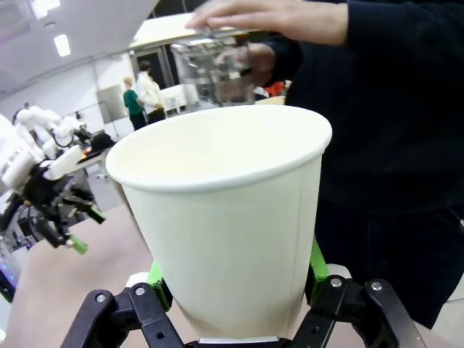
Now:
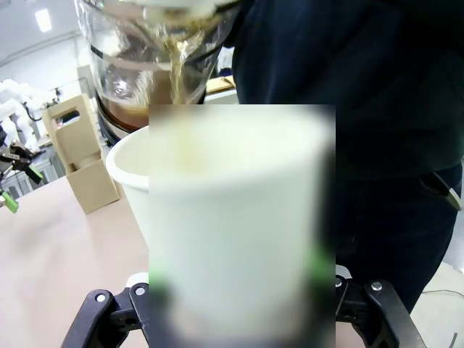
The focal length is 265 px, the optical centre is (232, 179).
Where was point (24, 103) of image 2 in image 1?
[50, 129]
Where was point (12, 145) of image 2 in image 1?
[72, 187]
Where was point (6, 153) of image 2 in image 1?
[67, 196]
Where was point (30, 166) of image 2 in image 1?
[91, 207]
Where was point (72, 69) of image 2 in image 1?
[90, 93]
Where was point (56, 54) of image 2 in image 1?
[75, 78]
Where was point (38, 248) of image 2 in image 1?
[106, 284]
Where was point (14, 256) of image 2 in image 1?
[78, 292]
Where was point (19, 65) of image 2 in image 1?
[38, 89]
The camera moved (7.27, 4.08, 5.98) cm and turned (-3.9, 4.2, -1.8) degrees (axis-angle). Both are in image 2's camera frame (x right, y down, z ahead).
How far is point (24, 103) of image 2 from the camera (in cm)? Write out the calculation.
In image 1: (50, 129)
Lens distortion: too large to triangulate
Estimated depth ≈ 165.2 cm
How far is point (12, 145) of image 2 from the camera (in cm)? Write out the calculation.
In image 1: (72, 187)
Lens distortion: too large to triangulate
Estimated depth ≈ 37.8 cm
